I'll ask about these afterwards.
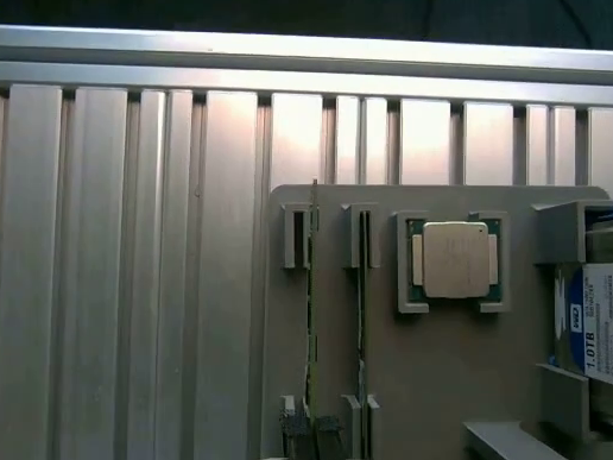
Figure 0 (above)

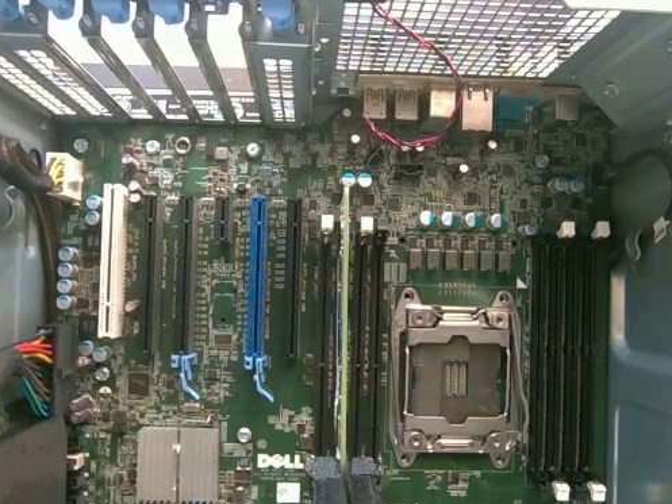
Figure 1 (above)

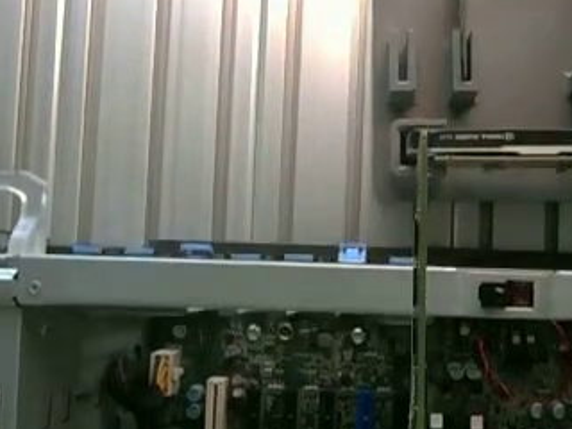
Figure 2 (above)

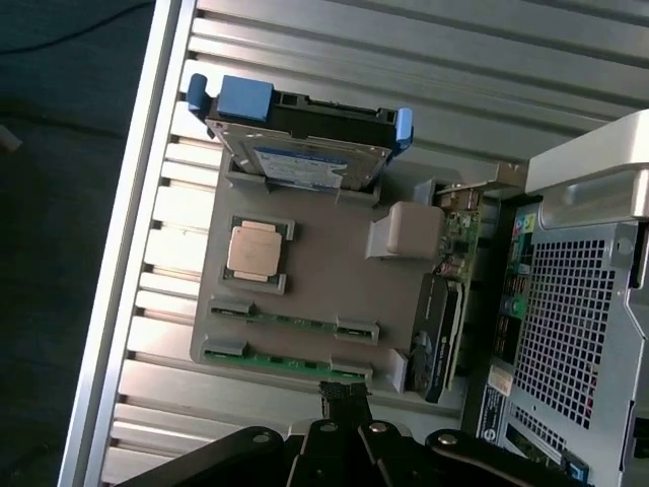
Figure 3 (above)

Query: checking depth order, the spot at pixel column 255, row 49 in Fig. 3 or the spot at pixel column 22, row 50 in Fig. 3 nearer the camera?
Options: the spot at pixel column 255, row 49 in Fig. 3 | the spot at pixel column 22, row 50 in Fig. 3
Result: the spot at pixel column 255, row 49 in Fig. 3
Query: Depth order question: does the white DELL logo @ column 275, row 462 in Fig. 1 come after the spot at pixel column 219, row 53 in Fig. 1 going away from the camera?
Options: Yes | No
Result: Yes
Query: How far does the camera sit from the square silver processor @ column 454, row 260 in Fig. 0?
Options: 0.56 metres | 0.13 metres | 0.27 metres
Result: 0.27 metres
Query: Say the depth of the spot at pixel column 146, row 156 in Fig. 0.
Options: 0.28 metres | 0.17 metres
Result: 0.28 metres
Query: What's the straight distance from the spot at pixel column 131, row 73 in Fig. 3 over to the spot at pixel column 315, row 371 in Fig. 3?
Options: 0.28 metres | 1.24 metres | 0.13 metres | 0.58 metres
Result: 1.24 metres
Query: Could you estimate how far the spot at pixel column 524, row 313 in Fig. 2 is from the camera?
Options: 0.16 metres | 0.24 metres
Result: 0.24 metres
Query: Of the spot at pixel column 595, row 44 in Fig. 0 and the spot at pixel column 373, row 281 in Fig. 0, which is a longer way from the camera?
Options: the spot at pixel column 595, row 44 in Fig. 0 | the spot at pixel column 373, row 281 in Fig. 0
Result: the spot at pixel column 595, row 44 in Fig. 0
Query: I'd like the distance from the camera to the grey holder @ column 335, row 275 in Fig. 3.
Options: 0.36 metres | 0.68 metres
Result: 0.36 metres
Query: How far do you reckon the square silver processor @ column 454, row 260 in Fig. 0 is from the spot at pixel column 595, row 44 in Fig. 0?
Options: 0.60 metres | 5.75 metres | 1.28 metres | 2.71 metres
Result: 1.28 metres
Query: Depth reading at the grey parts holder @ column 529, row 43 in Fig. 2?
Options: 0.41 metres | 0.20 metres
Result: 0.41 metres
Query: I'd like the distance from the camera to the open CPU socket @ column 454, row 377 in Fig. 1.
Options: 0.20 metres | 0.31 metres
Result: 0.31 metres
